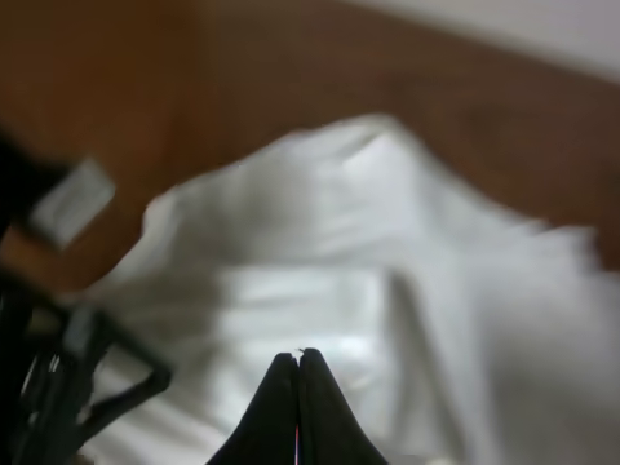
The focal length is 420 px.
the point at <479, 129>-the point at <257, 54> closer to camera = point at <479, 129>
the point at <618, 336> ↔ the point at <451, 407> distance (metres) = 0.099
depth to the white folds at <406, 258> (metres) = 0.276
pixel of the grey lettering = Not visible.
